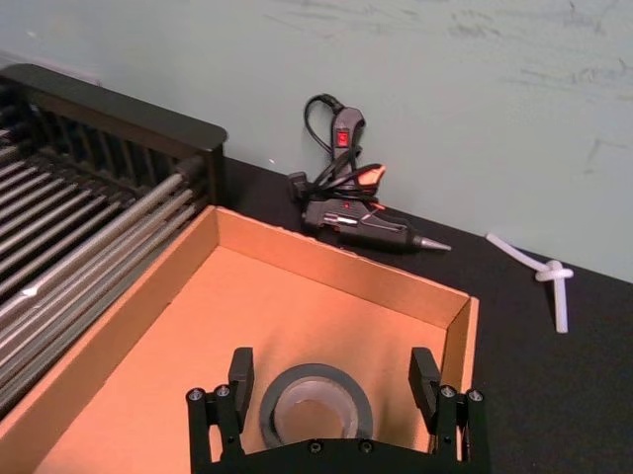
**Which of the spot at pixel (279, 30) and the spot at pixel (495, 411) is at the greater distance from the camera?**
The spot at pixel (279, 30)

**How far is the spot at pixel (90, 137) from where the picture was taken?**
Approximately 32.0 centimeters

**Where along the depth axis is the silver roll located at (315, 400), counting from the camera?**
Approximately 23.2 centimeters

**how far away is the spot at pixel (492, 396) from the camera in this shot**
Approximately 24.9 centimeters

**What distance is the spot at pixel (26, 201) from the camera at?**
Approximately 31.8 centimeters

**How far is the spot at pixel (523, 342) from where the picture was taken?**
Approximately 28.2 centimeters

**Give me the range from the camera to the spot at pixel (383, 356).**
Approximately 26.1 centimeters

